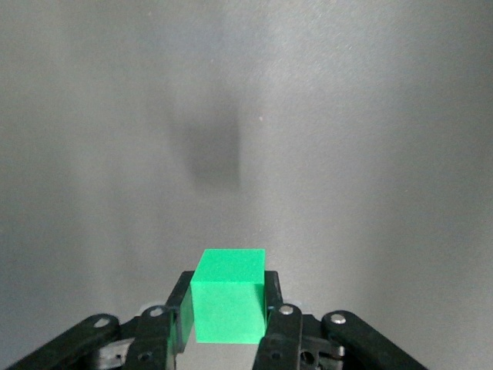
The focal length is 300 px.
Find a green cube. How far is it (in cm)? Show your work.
Position in the image: (228, 280)
Endpoints: (228, 249), (228, 342)
Size in pixels = 342 - 249 = 93 px
True size ≈ 4.7 cm
Depth = focal length * true size / size in pixels = 300 * 4.7 / 93 = 15.2 cm
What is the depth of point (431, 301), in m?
0.28
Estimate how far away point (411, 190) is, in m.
0.25
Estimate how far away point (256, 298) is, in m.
0.14
